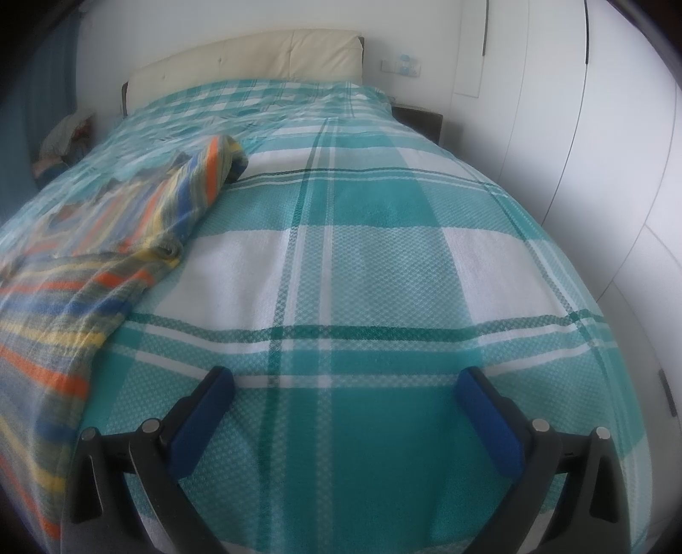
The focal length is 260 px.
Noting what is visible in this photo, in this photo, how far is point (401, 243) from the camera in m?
0.150

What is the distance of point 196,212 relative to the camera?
168 millimetres

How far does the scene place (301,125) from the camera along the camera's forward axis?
0.410 m

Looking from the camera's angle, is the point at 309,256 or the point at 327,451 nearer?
the point at 327,451

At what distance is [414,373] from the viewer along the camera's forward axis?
0.101 metres

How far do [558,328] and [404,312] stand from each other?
0.306ft

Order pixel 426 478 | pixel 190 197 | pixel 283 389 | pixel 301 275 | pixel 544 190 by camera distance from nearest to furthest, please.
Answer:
pixel 426 478, pixel 283 389, pixel 301 275, pixel 190 197, pixel 544 190

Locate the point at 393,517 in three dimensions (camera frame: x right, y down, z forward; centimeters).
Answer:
(1.6, 7.7, 6.6)

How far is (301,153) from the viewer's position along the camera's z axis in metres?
0.264

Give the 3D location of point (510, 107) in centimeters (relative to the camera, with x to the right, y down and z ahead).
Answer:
(74.8, -86.4, 80.1)

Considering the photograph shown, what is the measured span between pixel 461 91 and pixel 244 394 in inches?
72.83

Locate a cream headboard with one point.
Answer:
(255, 59)

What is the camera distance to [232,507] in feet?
0.206

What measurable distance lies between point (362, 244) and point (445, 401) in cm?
9.5

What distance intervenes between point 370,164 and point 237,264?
0.167 metres

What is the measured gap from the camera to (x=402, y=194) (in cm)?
19.1

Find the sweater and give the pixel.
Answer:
[85,281]

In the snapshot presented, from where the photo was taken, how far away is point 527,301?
12.4cm

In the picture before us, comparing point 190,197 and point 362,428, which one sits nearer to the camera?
point 362,428
